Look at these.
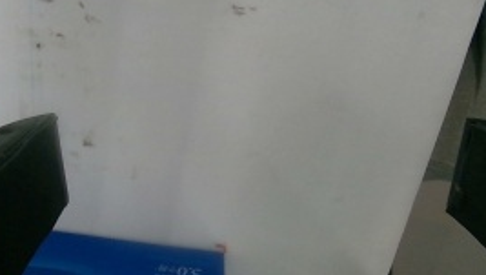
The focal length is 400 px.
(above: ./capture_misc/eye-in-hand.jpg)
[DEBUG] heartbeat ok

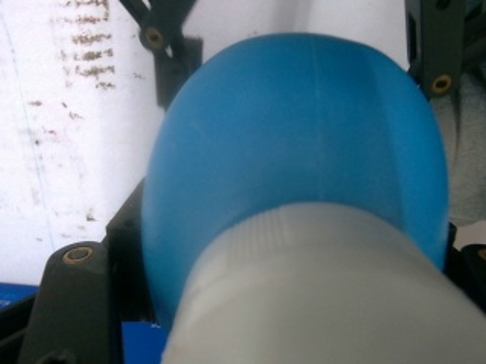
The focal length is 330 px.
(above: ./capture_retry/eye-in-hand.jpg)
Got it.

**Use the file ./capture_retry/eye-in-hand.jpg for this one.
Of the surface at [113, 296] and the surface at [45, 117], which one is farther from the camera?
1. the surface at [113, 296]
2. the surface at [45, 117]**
2. the surface at [45, 117]

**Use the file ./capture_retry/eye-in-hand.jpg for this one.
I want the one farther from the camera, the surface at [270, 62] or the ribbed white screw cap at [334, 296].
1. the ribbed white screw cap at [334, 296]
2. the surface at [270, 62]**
2. the surface at [270, 62]

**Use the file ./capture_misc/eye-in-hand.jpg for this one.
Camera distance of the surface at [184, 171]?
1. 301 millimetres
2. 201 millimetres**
1. 301 millimetres

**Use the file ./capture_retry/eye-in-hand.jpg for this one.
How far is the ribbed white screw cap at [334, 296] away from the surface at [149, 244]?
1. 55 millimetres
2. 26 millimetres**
1. 55 millimetres

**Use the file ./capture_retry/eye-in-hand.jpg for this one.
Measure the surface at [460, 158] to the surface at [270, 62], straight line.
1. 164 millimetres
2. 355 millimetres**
2. 355 millimetres

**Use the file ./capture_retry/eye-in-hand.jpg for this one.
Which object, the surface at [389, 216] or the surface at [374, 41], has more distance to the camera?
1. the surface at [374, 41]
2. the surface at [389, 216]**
1. the surface at [374, 41]

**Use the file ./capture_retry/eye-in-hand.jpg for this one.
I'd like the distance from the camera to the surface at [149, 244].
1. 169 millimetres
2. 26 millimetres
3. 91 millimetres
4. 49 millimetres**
3. 91 millimetres

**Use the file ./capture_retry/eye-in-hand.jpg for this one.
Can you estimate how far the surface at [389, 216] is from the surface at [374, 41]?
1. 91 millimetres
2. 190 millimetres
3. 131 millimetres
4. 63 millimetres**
2. 190 millimetres

